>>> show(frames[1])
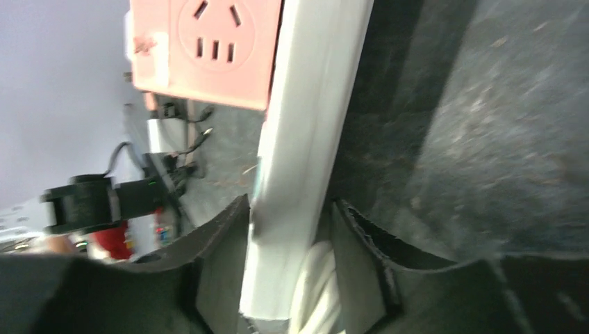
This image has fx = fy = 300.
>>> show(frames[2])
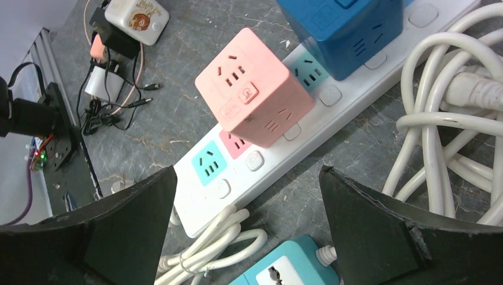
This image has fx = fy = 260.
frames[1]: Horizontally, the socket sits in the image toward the left.
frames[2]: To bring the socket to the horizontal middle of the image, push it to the left.
